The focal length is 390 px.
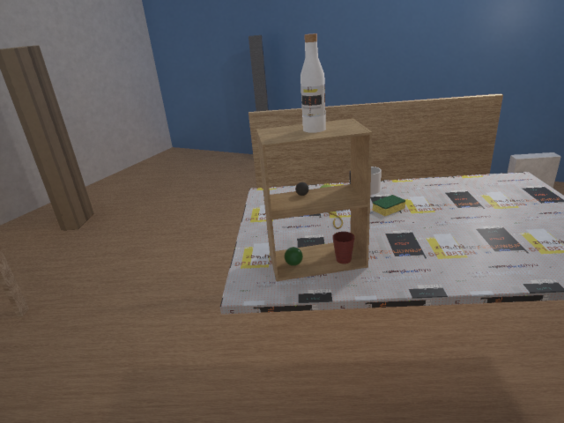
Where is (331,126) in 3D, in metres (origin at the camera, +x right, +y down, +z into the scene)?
(0.134, -0.229, 1.050)

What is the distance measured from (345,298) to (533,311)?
1.630 m

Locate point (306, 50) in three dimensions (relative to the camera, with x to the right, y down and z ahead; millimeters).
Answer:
(58, -388, 941)

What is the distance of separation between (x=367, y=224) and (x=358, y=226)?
8.9 cm

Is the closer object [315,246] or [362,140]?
[362,140]

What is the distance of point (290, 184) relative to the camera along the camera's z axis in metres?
2.121

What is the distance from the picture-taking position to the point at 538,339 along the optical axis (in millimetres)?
1935

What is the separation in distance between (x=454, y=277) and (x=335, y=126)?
0.531 m

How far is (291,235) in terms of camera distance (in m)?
1.356

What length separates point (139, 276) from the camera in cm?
269.3

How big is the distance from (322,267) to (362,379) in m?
0.922

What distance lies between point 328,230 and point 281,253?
8.44 inches

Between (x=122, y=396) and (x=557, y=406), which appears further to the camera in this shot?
(x=122, y=396)

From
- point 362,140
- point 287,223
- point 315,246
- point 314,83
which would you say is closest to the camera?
point 314,83

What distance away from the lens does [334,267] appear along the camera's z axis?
1.157m

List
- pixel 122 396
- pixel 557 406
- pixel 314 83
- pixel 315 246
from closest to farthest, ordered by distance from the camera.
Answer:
pixel 314 83 < pixel 315 246 < pixel 557 406 < pixel 122 396

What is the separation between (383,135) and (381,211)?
69.0cm

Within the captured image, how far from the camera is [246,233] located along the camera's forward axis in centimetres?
139.7

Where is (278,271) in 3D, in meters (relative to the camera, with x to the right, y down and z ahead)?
(-0.012, 0.179, 1.159)

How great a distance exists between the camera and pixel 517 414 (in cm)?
159.7

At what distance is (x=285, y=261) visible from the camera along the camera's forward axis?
45.93 inches

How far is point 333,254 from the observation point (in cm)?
122.1

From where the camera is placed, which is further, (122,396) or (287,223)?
(122,396)
